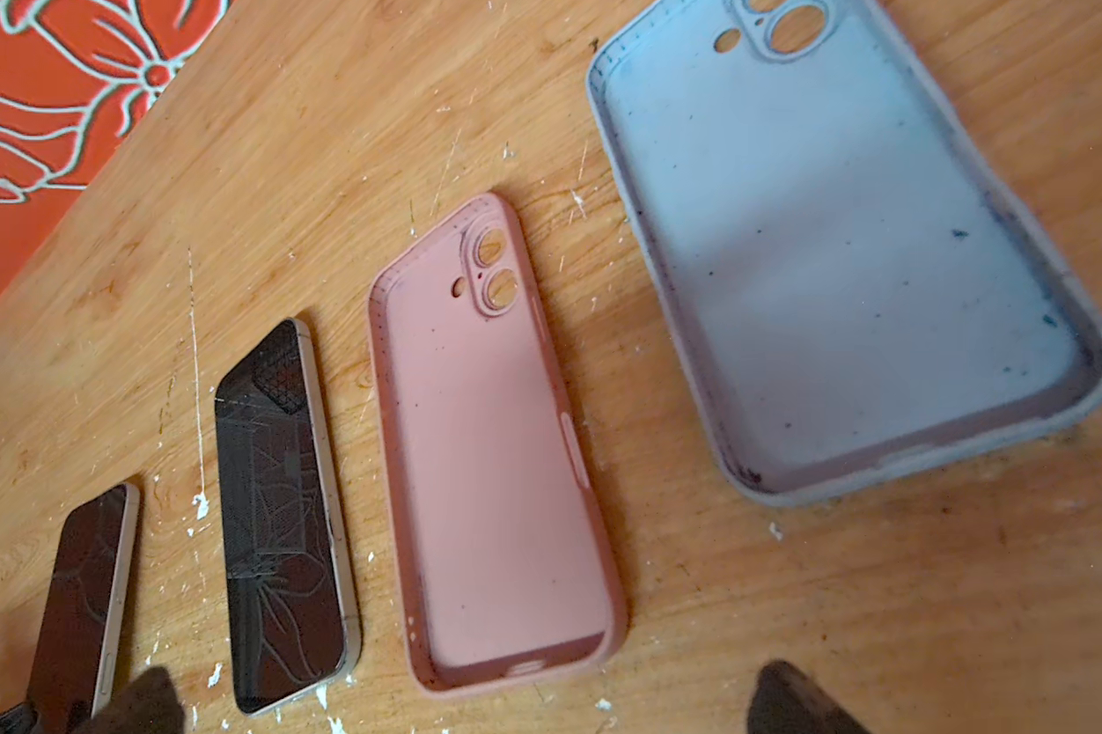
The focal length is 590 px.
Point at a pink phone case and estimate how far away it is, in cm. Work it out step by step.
Position in the image: (508, 568)
Endpoints: (429, 233), (526, 679)
Apparent size = √((526 − 429)² + (679 − 233)²) = 456 px
Real size ≈ 15.3 cm
Depth = focal length × real size / apparent size = 590 × 15.3 / 456 = 19.8 cm
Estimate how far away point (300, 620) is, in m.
0.224
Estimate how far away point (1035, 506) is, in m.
0.115
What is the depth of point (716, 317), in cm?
16.0
